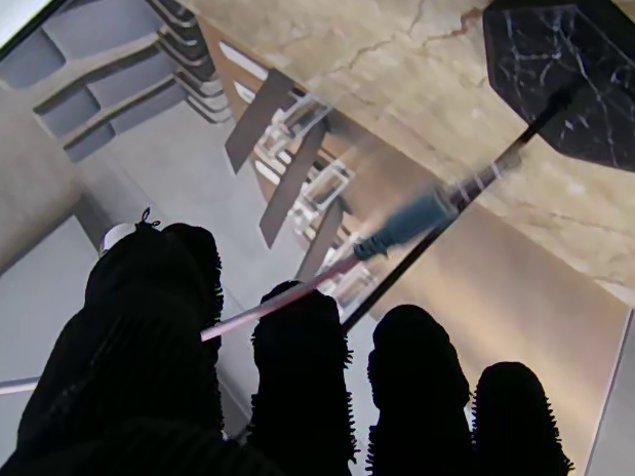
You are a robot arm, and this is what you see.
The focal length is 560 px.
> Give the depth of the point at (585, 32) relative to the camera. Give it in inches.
8.1
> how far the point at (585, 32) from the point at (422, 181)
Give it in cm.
34.7
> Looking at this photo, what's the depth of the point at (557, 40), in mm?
216
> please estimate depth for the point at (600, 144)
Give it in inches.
9.7
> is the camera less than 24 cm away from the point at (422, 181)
No
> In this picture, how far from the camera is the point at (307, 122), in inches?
25.7
